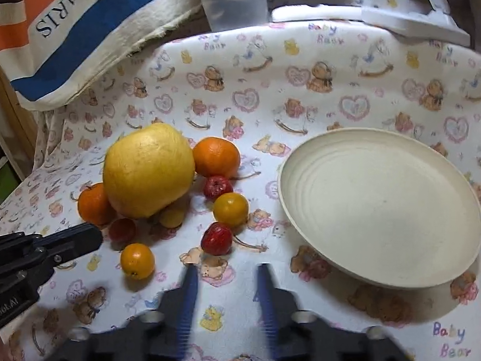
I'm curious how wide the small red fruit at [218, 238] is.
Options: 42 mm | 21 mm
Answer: 21 mm
